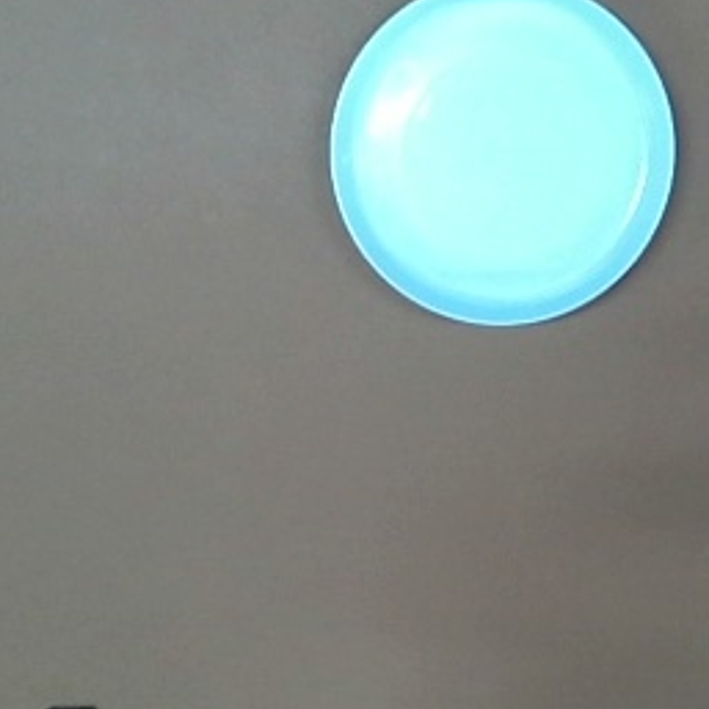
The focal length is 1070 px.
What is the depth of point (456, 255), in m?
0.60
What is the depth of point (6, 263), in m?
0.62
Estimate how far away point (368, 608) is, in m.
0.65
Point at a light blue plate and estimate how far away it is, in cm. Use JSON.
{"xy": [503, 120], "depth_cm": 58.4}
